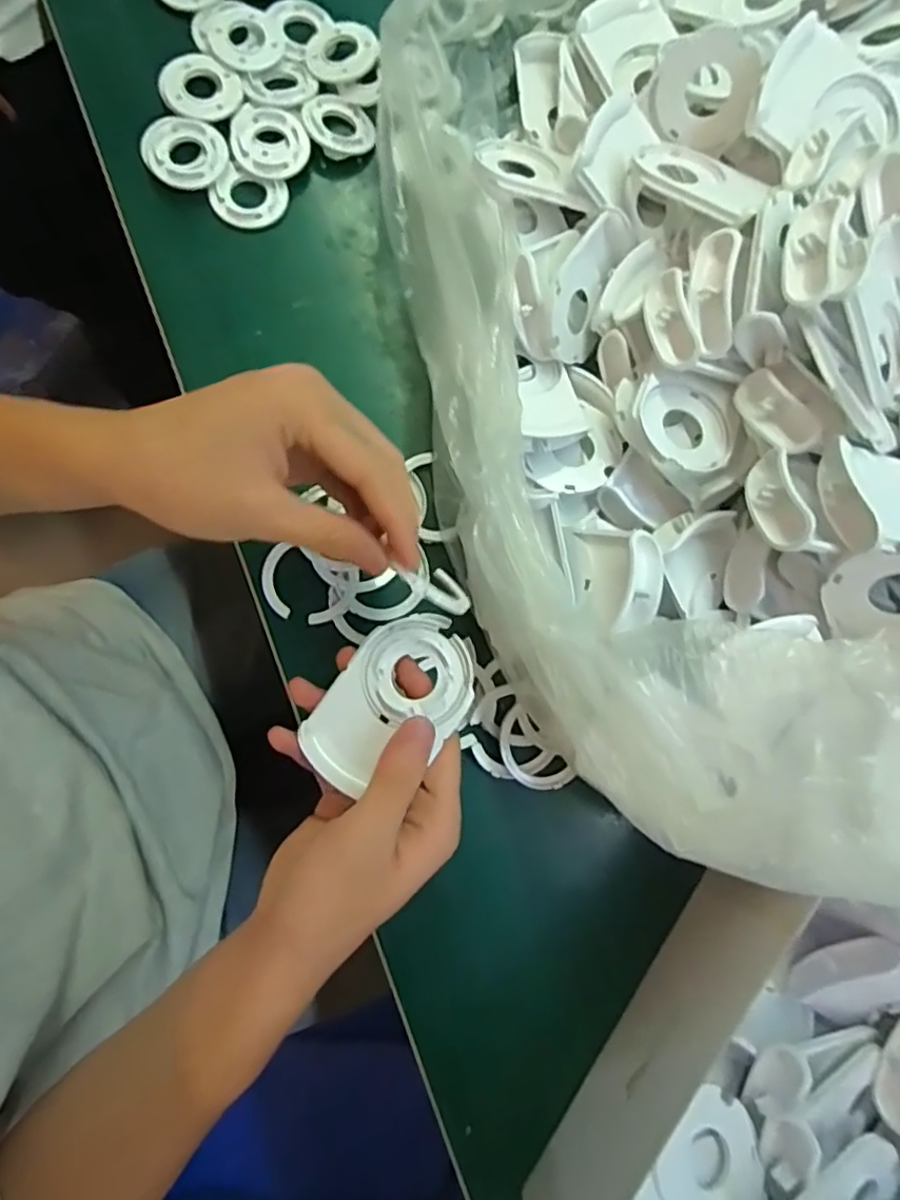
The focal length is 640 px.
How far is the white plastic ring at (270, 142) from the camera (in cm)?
37.5
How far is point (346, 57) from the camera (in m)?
0.38
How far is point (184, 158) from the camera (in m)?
0.36
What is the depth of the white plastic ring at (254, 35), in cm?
38.3
